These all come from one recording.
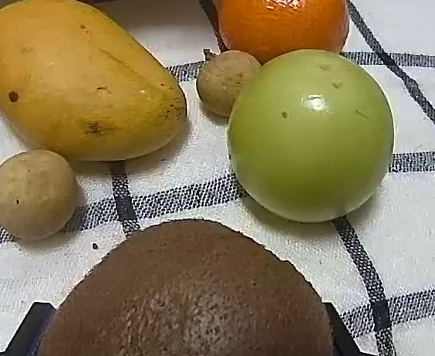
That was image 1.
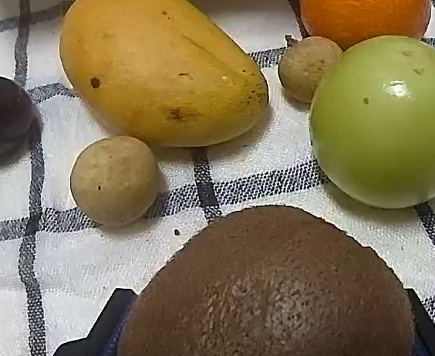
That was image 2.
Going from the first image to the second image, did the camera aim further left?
Yes
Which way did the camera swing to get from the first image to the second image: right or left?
Left
